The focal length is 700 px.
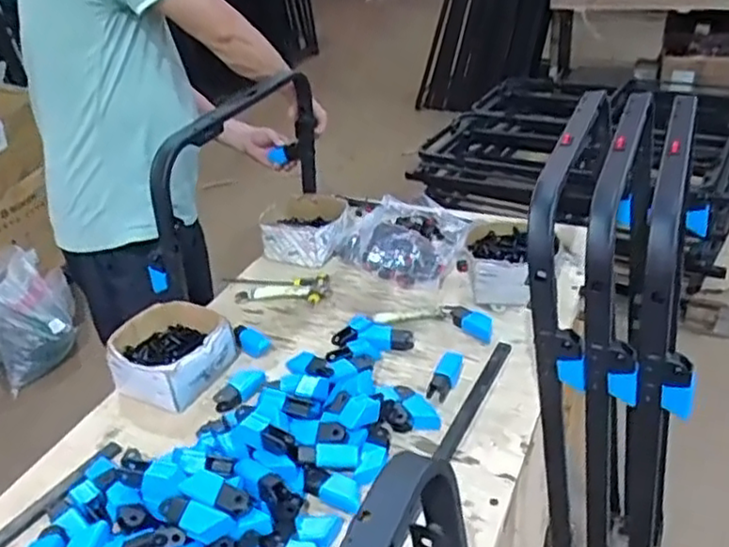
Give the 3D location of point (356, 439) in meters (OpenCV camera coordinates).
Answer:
(-0.011, 0.211, 0.883)

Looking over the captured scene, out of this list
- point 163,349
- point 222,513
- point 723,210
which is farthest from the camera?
point 723,210

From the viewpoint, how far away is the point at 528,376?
1012 millimetres

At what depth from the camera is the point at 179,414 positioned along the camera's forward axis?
989mm

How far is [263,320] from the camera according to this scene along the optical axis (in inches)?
47.38

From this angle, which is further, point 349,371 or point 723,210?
point 723,210

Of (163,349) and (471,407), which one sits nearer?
(471,407)

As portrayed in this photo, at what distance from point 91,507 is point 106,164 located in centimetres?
70.3

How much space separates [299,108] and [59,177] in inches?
21.19

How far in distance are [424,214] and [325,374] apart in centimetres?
54.1

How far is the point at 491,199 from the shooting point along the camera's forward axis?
8.487 feet

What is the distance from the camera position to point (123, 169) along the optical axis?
4.287 ft

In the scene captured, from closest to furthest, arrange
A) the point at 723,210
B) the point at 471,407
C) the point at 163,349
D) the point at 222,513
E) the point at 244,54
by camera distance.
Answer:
the point at 222,513, the point at 471,407, the point at 163,349, the point at 244,54, the point at 723,210

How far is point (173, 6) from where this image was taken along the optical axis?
1425mm

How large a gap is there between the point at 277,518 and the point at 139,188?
0.76 m

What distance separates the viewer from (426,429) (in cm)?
92.6

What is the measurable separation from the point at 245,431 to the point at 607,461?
52.6 centimetres

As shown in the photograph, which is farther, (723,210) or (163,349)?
(723,210)

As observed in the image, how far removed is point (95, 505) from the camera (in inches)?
32.69

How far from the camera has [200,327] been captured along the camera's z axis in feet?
3.66

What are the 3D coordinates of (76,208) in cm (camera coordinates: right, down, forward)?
(-56.9, -12.9, 136.4)

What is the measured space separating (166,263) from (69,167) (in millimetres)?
355

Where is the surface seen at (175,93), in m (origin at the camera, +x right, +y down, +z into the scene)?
(-0.386, -0.367, 1.413)
